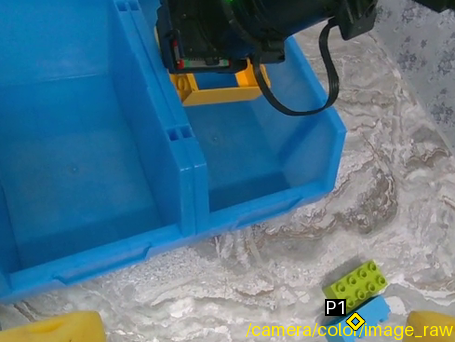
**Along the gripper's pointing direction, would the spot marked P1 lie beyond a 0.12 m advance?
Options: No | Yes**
Yes

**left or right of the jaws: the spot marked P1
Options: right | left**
right

